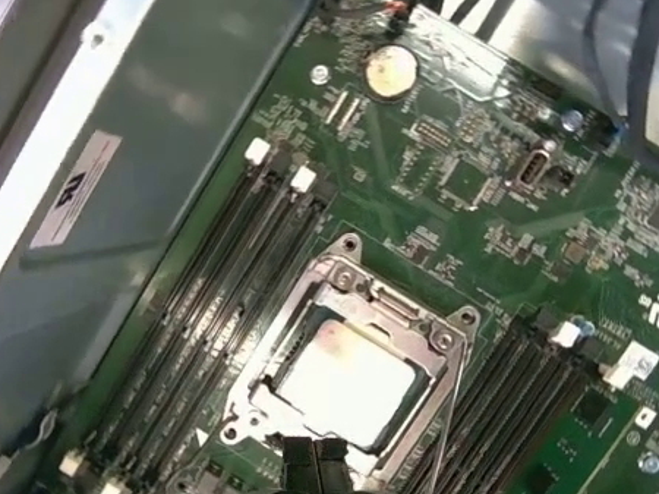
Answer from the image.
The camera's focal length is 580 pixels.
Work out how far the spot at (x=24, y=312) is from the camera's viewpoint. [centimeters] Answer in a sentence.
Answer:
From where the picture was taken, the spot at (x=24, y=312) is about 14.1 cm away.
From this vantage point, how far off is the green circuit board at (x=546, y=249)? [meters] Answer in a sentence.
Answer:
In this image, the depth of the green circuit board at (x=546, y=249) is roughly 0.239 m.
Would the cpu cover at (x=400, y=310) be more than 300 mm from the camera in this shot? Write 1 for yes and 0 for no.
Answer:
0
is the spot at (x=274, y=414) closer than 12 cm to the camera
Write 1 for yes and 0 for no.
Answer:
0
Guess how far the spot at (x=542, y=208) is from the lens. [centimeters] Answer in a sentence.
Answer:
In camera coordinates, the spot at (x=542, y=208) has a depth of 23.8 cm.
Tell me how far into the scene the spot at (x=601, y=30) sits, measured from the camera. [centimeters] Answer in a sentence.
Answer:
From the lens, the spot at (x=601, y=30) is about 24.6 cm away.
